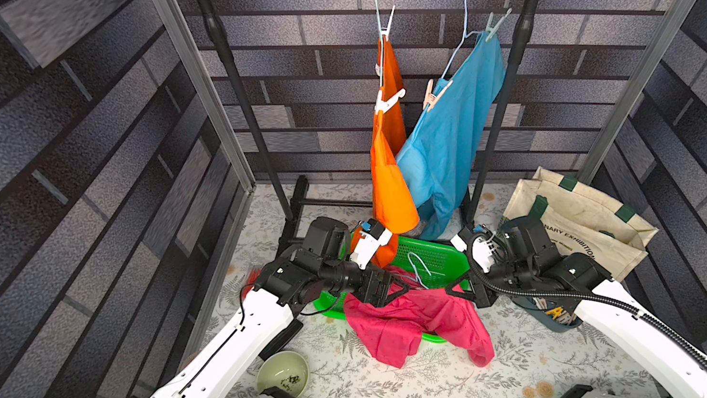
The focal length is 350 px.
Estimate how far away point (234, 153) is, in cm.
113.9
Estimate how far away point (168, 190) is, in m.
0.846
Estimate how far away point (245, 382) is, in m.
0.819
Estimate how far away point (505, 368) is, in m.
0.845
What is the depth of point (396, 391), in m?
0.807
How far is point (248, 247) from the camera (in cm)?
106.8
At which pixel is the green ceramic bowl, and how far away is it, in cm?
(279, 370), 81.7 cm
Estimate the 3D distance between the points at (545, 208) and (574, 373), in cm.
40.3
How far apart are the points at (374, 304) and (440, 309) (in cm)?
17.6
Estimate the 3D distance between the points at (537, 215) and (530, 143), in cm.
35.8
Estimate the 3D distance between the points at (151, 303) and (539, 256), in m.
0.826
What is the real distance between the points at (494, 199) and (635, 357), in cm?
76.6
